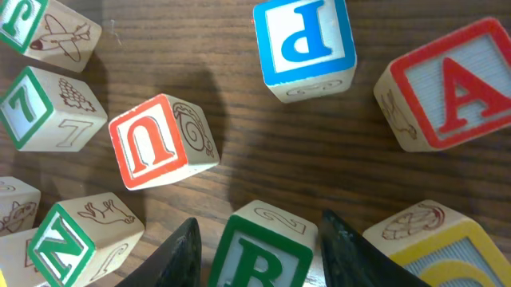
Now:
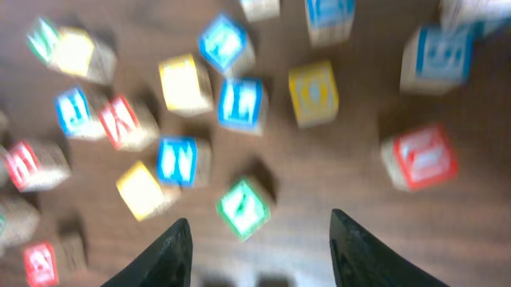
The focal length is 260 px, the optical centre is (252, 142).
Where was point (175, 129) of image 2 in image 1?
out of view
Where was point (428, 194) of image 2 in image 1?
out of view
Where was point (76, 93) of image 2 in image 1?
out of view
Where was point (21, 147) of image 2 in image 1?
[148, 98]
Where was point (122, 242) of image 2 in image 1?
out of view
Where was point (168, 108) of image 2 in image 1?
out of view
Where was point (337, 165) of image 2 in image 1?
out of view
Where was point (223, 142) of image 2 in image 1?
out of view
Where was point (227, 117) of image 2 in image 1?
out of view
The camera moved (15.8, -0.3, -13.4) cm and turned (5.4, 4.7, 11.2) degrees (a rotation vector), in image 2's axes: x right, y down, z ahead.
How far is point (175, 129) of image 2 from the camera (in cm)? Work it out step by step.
Same point in image 1: out of view, so can't triangulate
Estimated depth ≈ 23.2 cm
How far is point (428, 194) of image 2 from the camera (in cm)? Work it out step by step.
Same point in image 1: out of view, so can't triangulate
Estimated depth ≈ 18.3 cm
